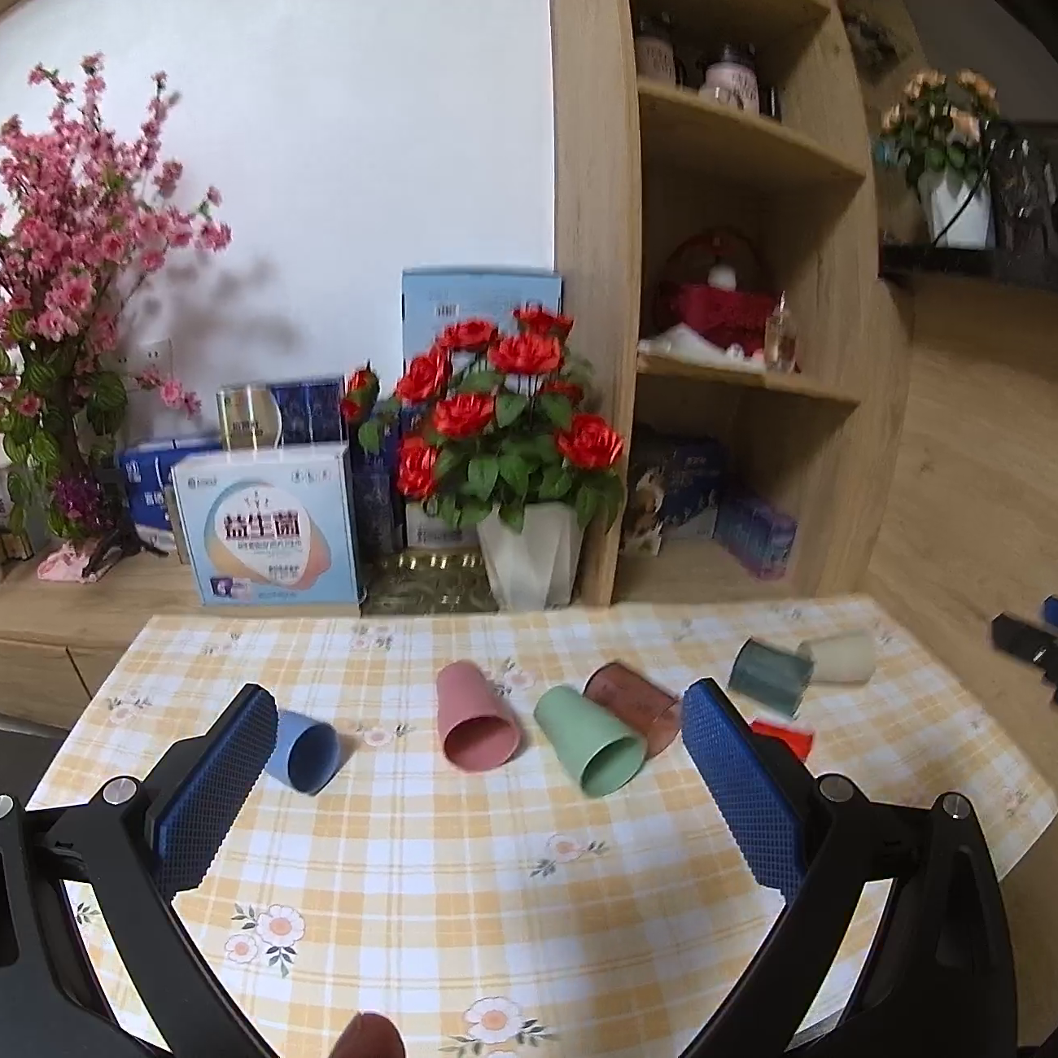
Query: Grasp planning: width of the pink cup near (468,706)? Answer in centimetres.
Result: 6.7 cm
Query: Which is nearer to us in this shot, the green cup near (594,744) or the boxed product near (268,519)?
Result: the green cup
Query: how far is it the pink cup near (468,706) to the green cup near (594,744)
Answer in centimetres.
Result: 11.6 cm
